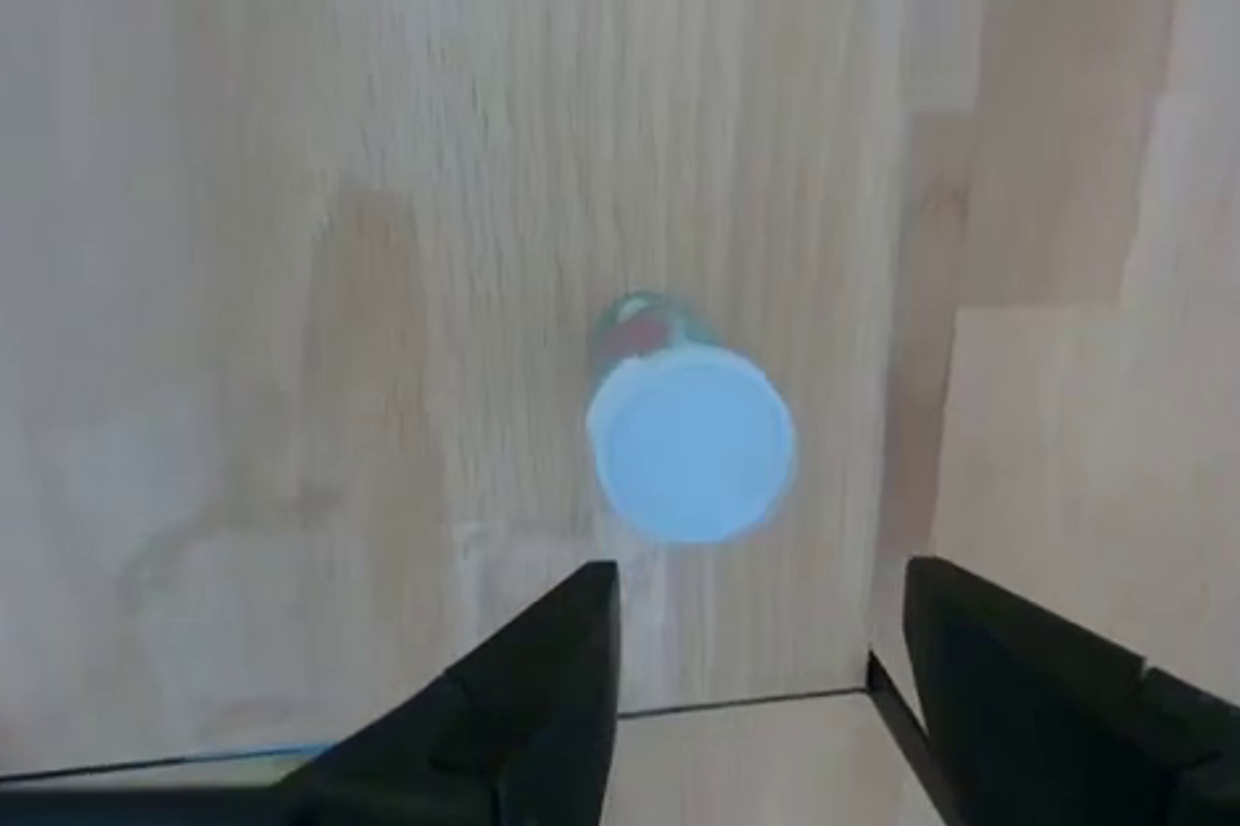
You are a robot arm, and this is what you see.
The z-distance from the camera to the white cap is 11 cm.
